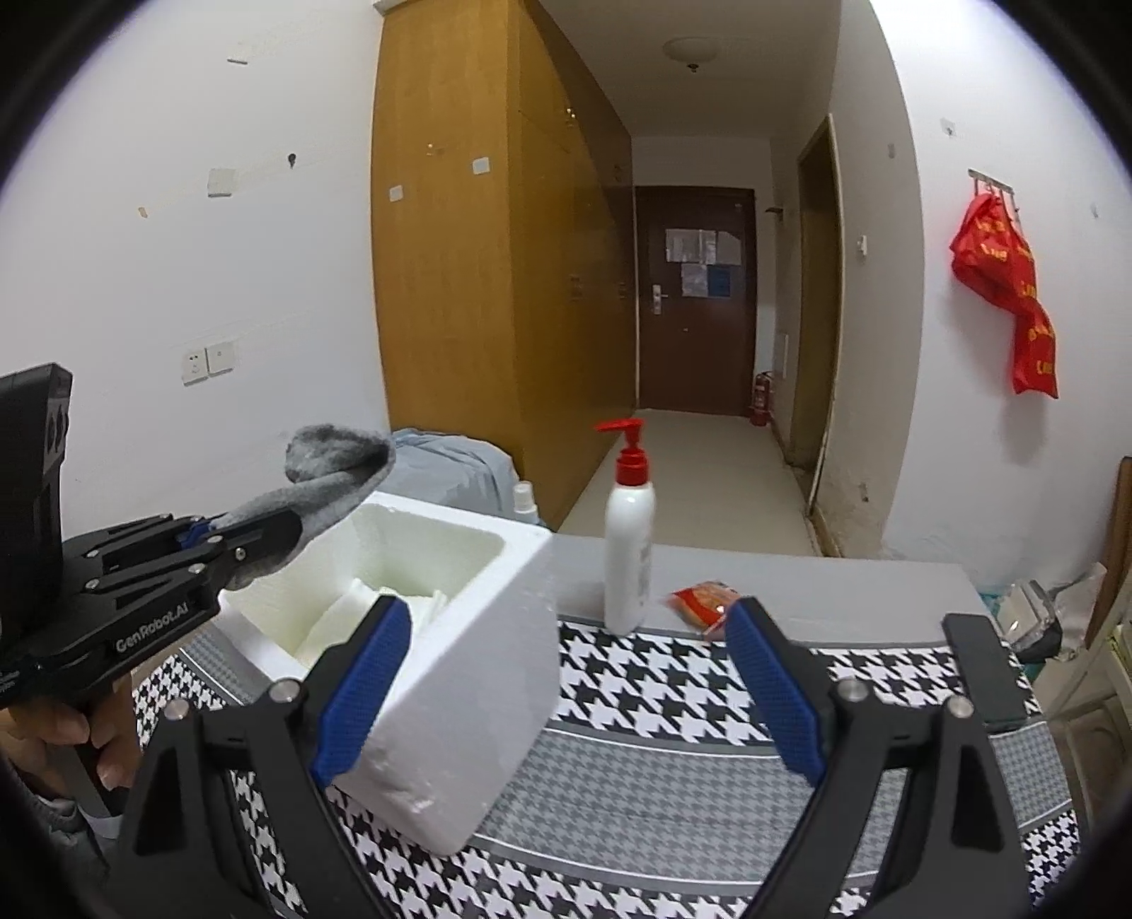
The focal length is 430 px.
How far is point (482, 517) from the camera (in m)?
0.282
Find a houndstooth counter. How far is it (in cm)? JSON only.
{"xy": [651, 699], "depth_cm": 31.8}
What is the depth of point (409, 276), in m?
1.373
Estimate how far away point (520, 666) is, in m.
0.242
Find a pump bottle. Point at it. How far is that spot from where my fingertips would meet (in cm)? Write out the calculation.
Where the fingertips would meet: pixel (570, 600), depth ~ 12.9 cm
Pump bottle: pixel (629, 544), depth ~ 35.1 cm
Forward = object depth - fingertip depth = 35.1 - 12.9 = 22.2 cm
Right of the fingertips ~ 5.0 cm
Down from the fingertips ~ 1.5 cm
Straight-line distance = sqrt(forward**2 + right**2 + down**2) = sqrt(22.2**2 + 5.0**2 + 1.5**2) = 22.8 cm
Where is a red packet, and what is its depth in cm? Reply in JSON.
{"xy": [700, 601], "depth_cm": 39.7}
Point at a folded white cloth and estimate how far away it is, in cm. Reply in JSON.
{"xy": [342, 614], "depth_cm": 28.6}
